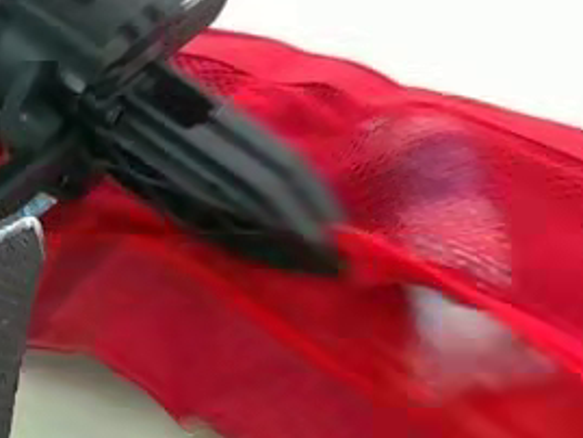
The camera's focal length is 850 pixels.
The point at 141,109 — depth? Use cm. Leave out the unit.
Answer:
22.7
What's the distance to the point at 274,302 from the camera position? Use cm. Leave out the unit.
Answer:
22.9
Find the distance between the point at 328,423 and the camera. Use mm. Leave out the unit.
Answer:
212
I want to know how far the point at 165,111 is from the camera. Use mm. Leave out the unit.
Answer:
232
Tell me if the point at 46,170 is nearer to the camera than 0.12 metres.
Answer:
nope
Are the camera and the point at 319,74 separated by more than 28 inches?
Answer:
nope
